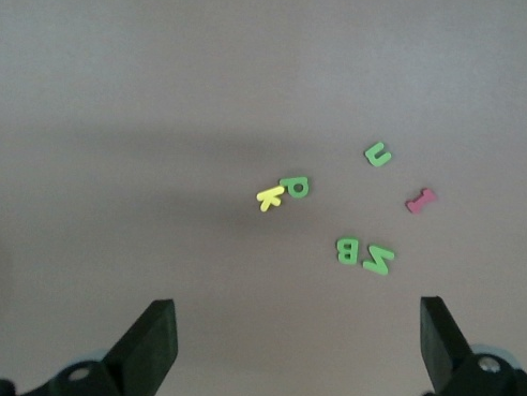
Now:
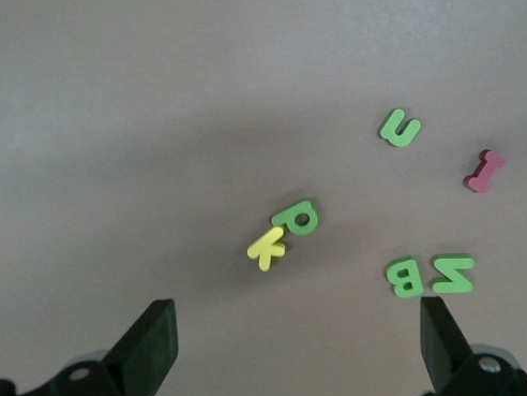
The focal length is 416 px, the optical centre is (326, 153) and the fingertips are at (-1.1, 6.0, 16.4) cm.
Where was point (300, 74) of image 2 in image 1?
[330, 100]
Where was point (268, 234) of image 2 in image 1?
[274, 189]
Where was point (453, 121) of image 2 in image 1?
[412, 163]
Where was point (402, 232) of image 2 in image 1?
[355, 220]
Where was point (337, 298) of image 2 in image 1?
[300, 249]
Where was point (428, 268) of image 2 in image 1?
[365, 250]
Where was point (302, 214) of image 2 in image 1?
[299, 184]
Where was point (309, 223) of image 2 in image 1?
[301, 192]
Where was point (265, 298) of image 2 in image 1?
[253, 235]
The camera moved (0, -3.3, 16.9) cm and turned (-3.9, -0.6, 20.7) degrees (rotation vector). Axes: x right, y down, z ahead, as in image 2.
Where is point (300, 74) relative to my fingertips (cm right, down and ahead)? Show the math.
Same point in image 1: (330, 100)
Lens distortion: small, but there's too little parallax to triangulate reliably
Depth by eye ~ 29.9 cm
Right of the camera = (x - centre x) * depth / focal length = (300 - 326) * 29.9 / 416 = -1.9 cm
Down from the camera = (y - centre y) * depth / focal length = (74 - 153) * 29.9 / 416 = -5.7 cm
From the fingertips = (right, down, depth) - fingertips = (-1.9, -5.7, 29.9) - (-1.1, 6.0, 16.4) = (-0.8, -11.7, 13.5) cm
Is that point where the fingertips would close? no
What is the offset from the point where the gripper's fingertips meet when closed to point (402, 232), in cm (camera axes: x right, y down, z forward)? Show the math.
Same point in image 1: (355, 220)
Lens distortion: small
With the camera's turn undone = (355, 220) rotated by (3.9, 0.6, -20.7) degrees = (376, 177)
Shift in y = 177 - 232 = -55 px
Pixels from centre = 177 - 153 = 24 px
Depth = (focal length * move down - pixels from centre * move ahead) / shift = (416 * (-3.3) - 24 * 16.9) / (-55) = (-1372.8 - 405.6) / (-55) = -1778.4 / (-55) = 32.3 cm
Right of the camera = (x - centre x) * depth / focal length = (402 - 326) * 32.3 / 416 = 5.9 cm
Down from the camera = (y - centre y) * depth / focal length = (232 - 153) * 32.3 / 416 = 6.1 cm
From the fingertips = (right, down, depth) - fingertips = (5.9, 6.1, 32.3) - (-1.1, 6.0, 16.4) = (7.0, 0.1, 15.9) cm
Is that point where the fingertips would close? no
